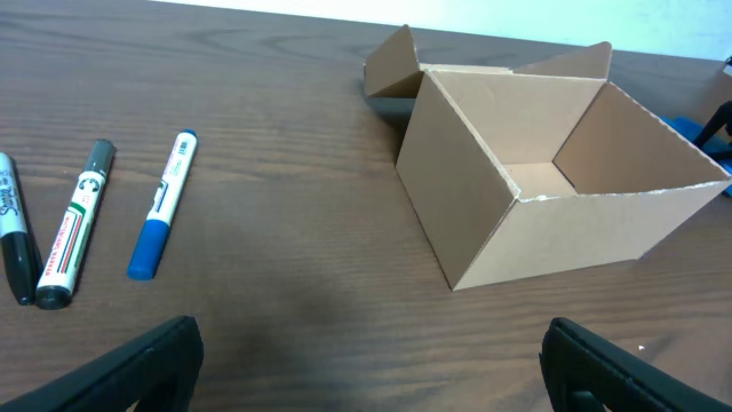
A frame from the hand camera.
how far r the fingers from the box near column 553, row 177
Options: 14.0 inches | 25.6 inches
14.0 inches
Determine if the end effector, advanced 3.6 inches along its pointing direction, would still be short of the white marker near column 156, row 228.
Options: No | Yes
Yes
Checking alignment with the white marker near column 156, row 228: does the arm go left or right?
Options: right | left
left
